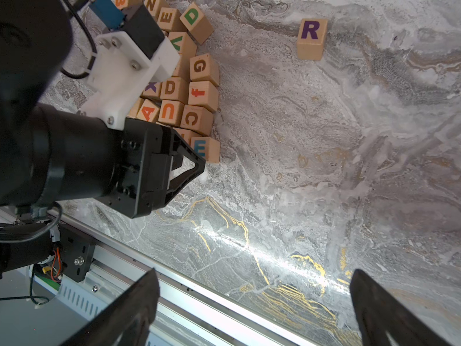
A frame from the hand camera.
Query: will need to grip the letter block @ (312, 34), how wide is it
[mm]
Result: 31 mm
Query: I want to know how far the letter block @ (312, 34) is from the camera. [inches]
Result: 8.8 in
